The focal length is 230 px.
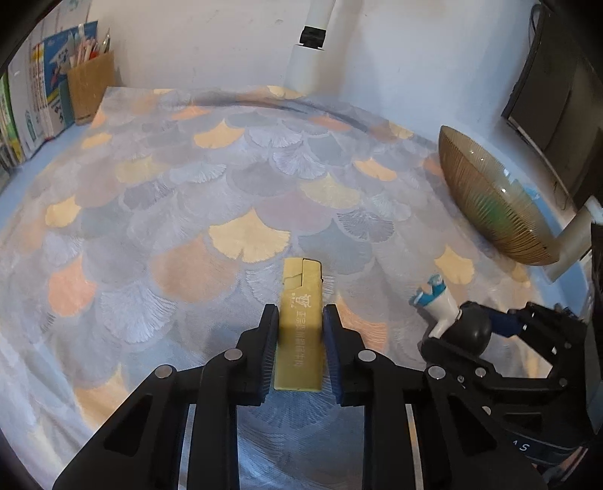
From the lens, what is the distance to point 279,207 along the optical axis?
0.594 ft

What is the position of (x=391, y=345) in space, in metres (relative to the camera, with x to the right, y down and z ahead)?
(0.059, 0.060, 0.131)

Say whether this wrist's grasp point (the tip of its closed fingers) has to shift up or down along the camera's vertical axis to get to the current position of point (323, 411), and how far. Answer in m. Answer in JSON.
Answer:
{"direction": "down", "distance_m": 0.050}

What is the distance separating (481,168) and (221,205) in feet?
1.35

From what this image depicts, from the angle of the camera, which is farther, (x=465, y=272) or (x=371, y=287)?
(x=465, y=272)

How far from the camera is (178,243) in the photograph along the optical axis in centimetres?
14.2

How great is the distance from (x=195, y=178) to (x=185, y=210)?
39 millimetres

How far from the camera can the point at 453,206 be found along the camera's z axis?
0.26 m

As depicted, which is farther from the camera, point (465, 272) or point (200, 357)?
point (465, 272)

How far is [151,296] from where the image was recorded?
0.12m

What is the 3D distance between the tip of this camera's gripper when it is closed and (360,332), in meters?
0.04

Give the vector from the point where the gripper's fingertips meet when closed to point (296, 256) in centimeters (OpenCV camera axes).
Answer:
(-0.1, -3.2, 2.7)

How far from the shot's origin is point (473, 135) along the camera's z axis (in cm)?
35.2

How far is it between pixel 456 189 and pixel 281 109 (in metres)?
0.24

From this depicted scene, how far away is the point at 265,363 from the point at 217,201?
132 mm

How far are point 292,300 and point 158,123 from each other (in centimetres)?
28.5

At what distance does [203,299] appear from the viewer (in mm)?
124

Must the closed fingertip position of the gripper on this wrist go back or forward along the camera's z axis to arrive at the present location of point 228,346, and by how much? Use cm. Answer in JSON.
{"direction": "back", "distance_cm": 1.8}

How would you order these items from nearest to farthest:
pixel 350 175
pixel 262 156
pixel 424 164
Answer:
1. pixel 262 156
2. pixel 350 175
3. pixel 424 164

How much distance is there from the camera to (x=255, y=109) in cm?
25.4

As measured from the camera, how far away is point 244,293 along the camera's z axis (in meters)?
0.13

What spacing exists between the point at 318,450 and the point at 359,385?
0.06 meters

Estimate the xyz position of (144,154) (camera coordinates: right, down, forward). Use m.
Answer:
(-0.163, -0.103, 0.191)

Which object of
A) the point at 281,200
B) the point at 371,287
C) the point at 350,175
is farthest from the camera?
the point at 350,175

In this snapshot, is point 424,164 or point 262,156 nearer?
point 262,156

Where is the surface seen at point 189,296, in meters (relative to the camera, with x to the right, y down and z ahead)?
(-0.063, 0.026, 0.123)

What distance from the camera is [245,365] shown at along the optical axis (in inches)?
2.97
